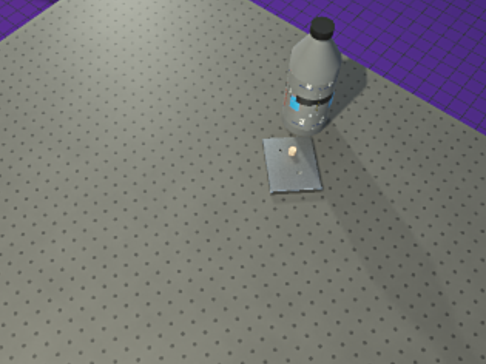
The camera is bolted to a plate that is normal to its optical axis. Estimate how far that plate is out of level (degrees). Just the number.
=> 32
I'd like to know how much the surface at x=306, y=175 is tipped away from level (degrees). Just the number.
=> 1
